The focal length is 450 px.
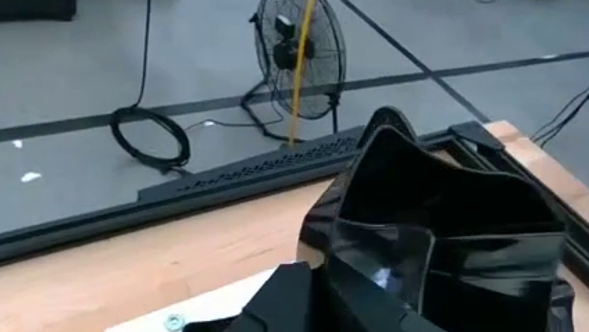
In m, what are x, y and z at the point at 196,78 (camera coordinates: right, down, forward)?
(-0.459, -0.404, 2.090)

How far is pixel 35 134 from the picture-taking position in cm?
158.0

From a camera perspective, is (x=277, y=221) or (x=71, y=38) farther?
(x=71, y=38)

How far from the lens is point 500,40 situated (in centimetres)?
341.5

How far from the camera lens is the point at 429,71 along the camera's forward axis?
277.3cm

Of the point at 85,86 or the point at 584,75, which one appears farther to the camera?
the point at 584,75

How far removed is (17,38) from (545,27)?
3.850 metres

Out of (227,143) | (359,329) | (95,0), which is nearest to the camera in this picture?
(359,329)

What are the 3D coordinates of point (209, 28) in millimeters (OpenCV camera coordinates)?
(-468, -744, 2458)

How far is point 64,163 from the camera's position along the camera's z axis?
1.514m

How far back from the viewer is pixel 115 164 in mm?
1576

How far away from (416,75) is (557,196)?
2.170m

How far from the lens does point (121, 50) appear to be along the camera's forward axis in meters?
2.090

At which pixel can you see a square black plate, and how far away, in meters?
(471, 234), 0.144 meters

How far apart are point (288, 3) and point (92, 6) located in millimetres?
1167

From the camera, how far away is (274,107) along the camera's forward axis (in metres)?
2.073

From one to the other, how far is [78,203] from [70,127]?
0.385 meters

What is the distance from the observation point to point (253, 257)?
0.423m
